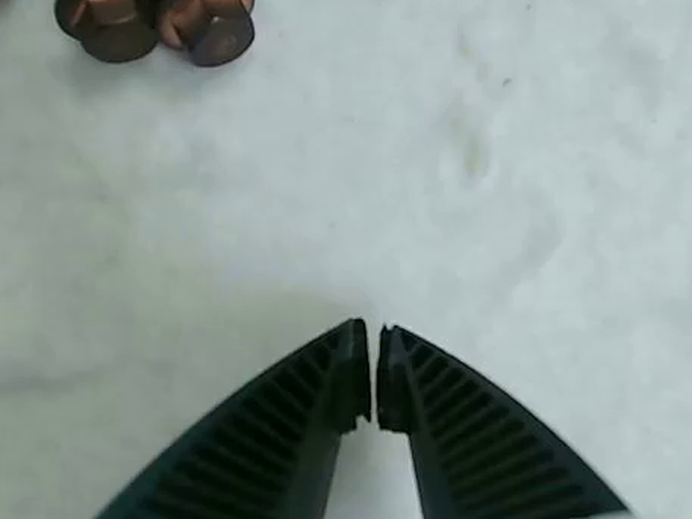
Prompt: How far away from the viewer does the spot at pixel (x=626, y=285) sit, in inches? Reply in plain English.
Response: The spot at pixel (x=626, y=285) has a depth from the camera of 5.3 in.

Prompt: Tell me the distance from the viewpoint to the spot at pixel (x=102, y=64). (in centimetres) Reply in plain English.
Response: Seen from the camera, the spot at pixel (x=102, y=64) lies at a depth of 15.1 cm.

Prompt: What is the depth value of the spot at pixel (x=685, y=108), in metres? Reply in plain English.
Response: From the viewpoint of this photo, the spot at pixel (x=685, y=108) is 0.137 m away.

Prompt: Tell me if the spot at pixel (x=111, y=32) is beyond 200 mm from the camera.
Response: No

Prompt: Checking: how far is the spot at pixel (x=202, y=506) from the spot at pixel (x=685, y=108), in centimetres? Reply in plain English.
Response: The distance of the spot at pixel (x=202, y=506) from the spot at pixel (x=685, y=108) is about 11.9 cm.

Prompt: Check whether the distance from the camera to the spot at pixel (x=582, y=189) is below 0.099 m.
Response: No

